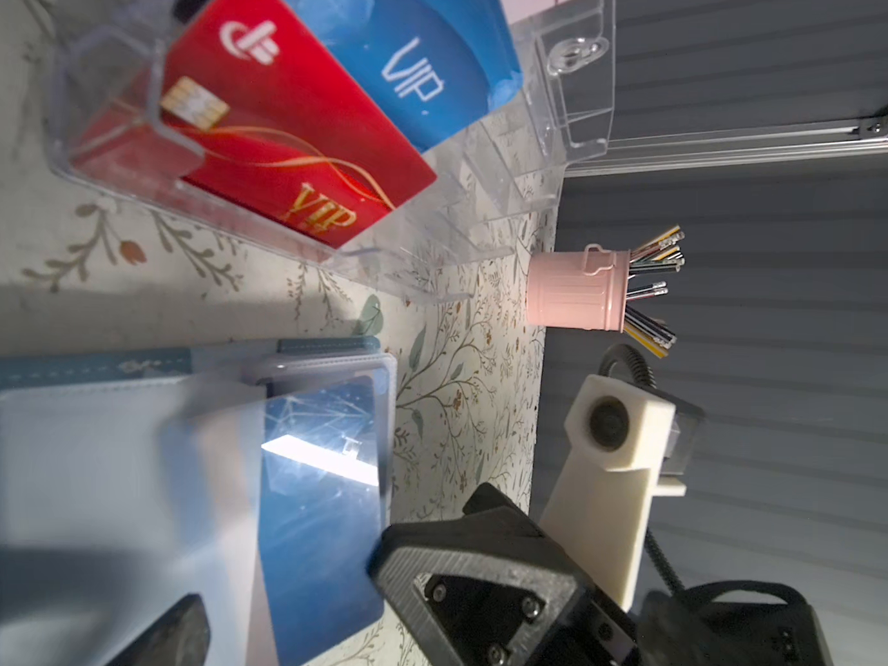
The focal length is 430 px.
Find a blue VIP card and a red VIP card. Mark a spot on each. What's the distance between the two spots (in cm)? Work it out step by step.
Blue VIP card: pixel (418, 39), depth ≈ 10.9 cm
Red VIP card: pixel (311, 157), depth ≈ 11.6 cm
Gap across the image ≈ 3.8 cm
Depth gap = 11.6 - 10.9 = 0.7 cm
Straight-line distance = sqrt(gap across the image^2 + depth gap^2) = sqrt(3.8^2 + 0.7^2) = 3.9 cm
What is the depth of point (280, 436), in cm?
12.9
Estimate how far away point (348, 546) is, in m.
0.148
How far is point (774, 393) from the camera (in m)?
0.644
